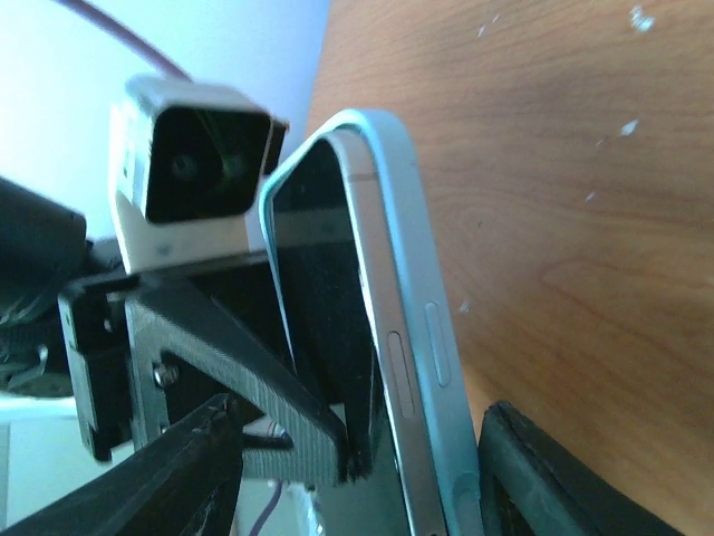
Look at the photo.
Prompt: Tell me the distance from the viewpoint to the surface at (503, 48). Use cm.
Response: 18.3

Prompt: From where the camera sits, does the surface at (230, 413) lie nearer than the surface at (514, 118)? Yes or no?
Response: Yes

Prompt: closer one? the surface at (632, 101) / the surface at (420, 376)
Response: surface at (420, 376)

Prompt: Estimate depth: the surface at (322, 213). Use cm.
Response: 10.6

Prompt: From this vantage point, how far off is the surface at (382, 353), in cm?
Response: 8.8

Prompt: How far off is the surface at (503, 48) from the surface at (420, 376), in cm?
Response: 15.6

